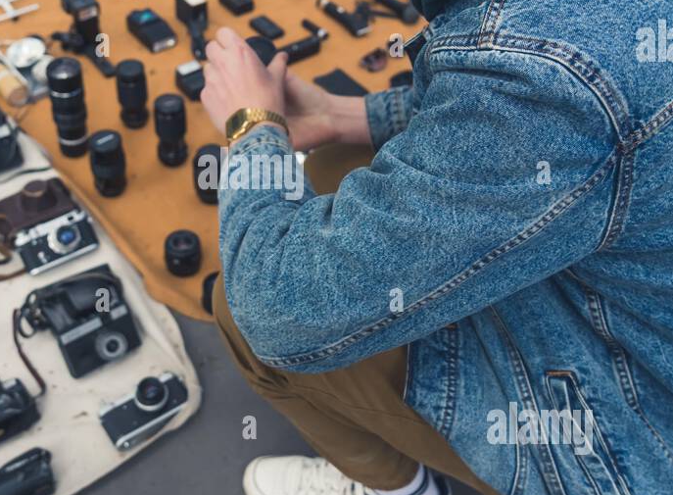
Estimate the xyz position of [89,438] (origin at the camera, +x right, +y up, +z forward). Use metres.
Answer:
(-0.64, -0.49, 2.01)

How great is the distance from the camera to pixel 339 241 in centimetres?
113

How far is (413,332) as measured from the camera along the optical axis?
118cm

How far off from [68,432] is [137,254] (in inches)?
23.9

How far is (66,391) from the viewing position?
208 centimetres

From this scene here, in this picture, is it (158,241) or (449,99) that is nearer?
(449,99)

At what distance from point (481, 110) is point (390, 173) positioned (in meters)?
0.16

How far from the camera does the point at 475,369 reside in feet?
4.79

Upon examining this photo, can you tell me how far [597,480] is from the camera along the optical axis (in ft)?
4.60

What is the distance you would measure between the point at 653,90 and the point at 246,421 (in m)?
1.45

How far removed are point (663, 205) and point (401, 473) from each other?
3.08ft

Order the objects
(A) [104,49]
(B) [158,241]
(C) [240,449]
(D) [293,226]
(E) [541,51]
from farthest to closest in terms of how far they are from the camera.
(A) [104,49] > (B) [158,241] > (C) [240,449] > (D) [293,226] > (E) [541,51]

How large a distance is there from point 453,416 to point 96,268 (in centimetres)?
125

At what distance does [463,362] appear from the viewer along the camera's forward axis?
1463 millimetres

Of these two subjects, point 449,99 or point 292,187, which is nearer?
point 449,99

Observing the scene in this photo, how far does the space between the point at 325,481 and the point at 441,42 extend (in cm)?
123

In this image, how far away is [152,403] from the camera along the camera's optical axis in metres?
2.01

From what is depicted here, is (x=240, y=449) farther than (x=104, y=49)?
No

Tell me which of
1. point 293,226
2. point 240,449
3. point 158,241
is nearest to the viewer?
point 293,226

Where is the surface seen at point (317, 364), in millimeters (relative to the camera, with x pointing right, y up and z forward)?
(-31, -182, 1250)

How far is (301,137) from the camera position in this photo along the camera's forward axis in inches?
74.4

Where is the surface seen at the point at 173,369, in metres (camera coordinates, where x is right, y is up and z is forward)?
(-0.45, -0.34, 2.19)

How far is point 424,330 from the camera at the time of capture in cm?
118
